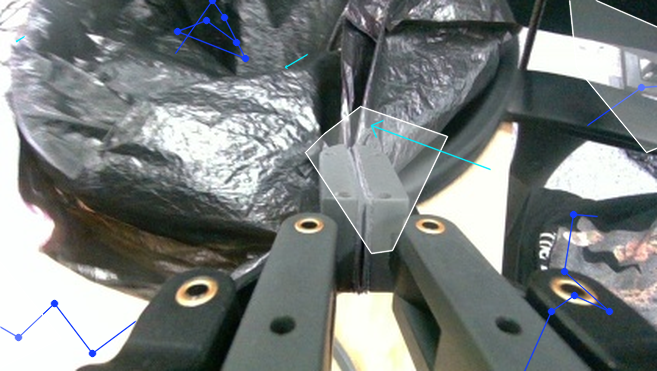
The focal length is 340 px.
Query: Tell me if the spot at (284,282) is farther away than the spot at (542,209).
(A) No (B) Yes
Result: A
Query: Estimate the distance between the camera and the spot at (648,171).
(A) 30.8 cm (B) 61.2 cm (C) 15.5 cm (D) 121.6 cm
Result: D
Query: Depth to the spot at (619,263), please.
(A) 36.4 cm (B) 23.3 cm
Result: A
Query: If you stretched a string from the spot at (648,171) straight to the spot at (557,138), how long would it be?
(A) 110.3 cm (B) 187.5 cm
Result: A
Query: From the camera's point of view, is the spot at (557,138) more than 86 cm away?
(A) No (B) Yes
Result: A
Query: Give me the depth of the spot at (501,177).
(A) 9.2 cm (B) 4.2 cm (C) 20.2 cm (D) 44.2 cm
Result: D
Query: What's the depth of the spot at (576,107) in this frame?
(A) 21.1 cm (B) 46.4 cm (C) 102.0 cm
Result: B
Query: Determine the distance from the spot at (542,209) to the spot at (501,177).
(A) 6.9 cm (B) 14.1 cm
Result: A
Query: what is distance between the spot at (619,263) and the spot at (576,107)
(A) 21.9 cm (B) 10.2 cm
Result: A
